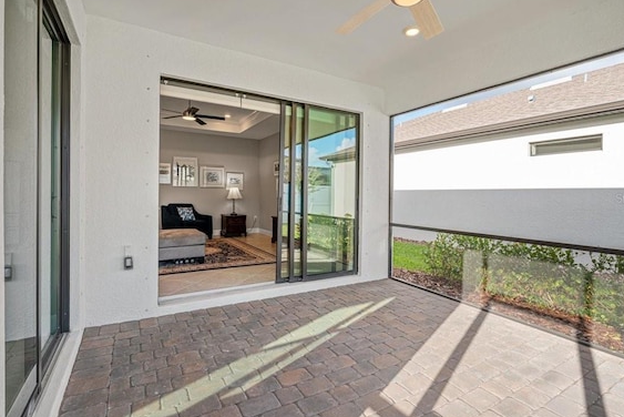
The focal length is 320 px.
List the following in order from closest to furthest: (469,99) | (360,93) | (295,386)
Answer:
(295,386)
(469,99)
(360,93)

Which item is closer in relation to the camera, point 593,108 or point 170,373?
point 170,373

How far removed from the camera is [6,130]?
1373mm

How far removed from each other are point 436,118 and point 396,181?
111 centimetres

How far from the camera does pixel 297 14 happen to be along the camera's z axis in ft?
9.36

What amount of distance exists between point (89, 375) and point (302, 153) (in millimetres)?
3047

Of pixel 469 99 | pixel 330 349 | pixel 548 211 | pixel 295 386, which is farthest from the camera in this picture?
pixel 469 99

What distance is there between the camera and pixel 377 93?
185 inches

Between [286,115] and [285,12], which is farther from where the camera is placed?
[286,115]

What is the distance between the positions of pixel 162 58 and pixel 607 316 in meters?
4.78

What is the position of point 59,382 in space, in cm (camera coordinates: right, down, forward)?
(-150, 102, 196)

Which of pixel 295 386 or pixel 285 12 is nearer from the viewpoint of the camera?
pixel 295 386

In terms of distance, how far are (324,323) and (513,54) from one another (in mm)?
3264

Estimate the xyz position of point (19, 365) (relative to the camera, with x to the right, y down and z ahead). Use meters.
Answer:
(-1.38, 0.74, 1.56)

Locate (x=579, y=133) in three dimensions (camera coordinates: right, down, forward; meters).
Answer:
(2.54, -0.72, 2.99)

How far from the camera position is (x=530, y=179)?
3.33 metres

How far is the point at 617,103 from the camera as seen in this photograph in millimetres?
2670

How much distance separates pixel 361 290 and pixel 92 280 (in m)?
3.00

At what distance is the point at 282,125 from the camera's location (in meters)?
4.08

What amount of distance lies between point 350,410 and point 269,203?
7.57 m

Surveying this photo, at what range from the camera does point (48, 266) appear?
2184 mm

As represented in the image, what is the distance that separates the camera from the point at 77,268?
2629 mm

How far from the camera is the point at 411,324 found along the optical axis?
316 cm
